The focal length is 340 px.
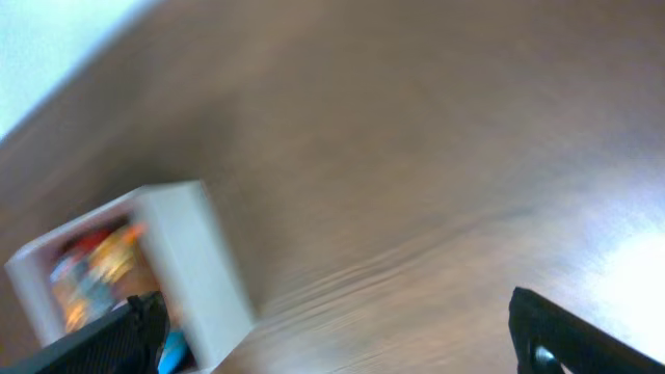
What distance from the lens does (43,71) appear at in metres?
0.420

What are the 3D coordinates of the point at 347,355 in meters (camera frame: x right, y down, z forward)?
(0.020, 0.192, 0.378)

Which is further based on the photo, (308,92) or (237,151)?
(237,151)

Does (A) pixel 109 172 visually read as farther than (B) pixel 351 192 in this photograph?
Yes

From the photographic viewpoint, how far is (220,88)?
0.392 m

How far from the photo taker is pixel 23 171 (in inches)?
19.20

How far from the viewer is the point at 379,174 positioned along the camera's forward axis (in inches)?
13.86

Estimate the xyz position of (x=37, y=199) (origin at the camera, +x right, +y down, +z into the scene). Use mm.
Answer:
(-424, 21, 485)

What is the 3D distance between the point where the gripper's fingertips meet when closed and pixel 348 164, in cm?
27.2

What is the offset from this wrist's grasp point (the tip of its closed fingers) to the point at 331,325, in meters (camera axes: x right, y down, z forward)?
(0.003, 0.123, 0.285)

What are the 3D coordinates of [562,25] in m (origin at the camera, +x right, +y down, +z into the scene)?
(0.208, -0.143, 0.298)

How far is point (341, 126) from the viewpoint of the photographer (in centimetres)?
35.9

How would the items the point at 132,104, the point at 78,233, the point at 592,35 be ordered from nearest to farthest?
the point at 592,35, the point at 78,233, the point at 132,104

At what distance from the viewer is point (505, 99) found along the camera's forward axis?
315 millimetres

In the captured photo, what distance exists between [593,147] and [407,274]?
20.8cm

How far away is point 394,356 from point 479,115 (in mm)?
267

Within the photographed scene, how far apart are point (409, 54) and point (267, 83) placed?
15.6 cm

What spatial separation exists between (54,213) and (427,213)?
51.2 cm

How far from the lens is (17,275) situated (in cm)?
50.8

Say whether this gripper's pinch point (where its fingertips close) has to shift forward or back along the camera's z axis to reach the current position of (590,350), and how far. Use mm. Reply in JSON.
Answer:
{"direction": "back", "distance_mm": 30}

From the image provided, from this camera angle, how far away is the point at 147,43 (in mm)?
414

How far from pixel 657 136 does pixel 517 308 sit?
1.026 ft

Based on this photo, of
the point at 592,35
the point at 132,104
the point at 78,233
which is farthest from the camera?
the point at 132,104

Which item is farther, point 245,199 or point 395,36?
point 245,199

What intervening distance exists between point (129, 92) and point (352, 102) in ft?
0.955

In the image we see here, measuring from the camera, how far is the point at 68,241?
0.399 metres

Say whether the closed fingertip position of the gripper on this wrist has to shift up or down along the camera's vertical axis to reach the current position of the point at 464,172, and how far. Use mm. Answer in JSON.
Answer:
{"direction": "up", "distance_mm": 47}
